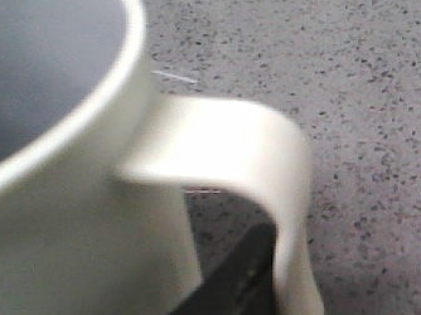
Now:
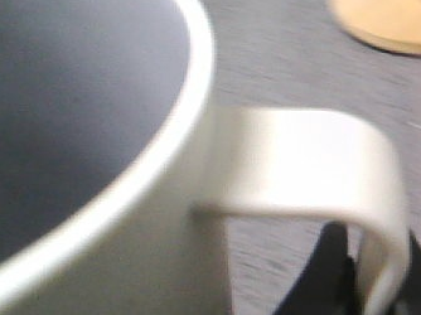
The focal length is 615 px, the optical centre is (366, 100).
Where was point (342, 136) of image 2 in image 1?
moved
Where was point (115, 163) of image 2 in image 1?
out of view
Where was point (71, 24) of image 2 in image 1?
out of view
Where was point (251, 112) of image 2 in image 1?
moved
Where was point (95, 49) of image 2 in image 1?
out of view
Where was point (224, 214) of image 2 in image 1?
moved
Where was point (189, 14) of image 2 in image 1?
moved
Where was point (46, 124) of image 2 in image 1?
out of view
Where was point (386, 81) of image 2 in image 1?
out of view
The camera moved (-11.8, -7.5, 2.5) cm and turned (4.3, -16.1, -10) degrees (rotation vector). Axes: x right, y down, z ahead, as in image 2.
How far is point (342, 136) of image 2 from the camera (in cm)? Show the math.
Match in image 1: it moved, so can't triangulate
Estimated depth ≈ 8.5 cm
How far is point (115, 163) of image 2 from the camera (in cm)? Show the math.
Match in image 1: out of view, so can't triangulate
Estimated depth ≈ 11.5 cm
